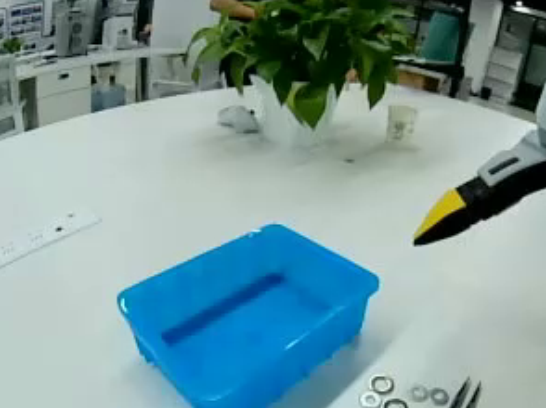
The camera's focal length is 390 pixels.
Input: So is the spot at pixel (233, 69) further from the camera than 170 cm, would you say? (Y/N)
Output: N
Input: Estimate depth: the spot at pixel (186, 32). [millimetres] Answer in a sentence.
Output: The estimated depth of the spot at pixel (186, 32) from the camera is 3384 mm.
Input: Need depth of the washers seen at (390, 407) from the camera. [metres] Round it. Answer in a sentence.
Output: Measured from the camera, the washers seen at (390, 407) is 0.24 m away.
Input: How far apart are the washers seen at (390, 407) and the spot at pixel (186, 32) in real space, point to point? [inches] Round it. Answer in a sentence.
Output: The distance of the washers seen at (390, 407) from the spot at pixel (186, 32) is about 146 in.
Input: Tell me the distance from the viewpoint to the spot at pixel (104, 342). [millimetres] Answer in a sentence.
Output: In camera coordinates, the spot at pixel (104, 342) has a depth of 295 mm.
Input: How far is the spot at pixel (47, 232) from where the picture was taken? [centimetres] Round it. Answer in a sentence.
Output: Seen from the camera, the spot at pixel (47, 232) lies at a depth of 44 cm.
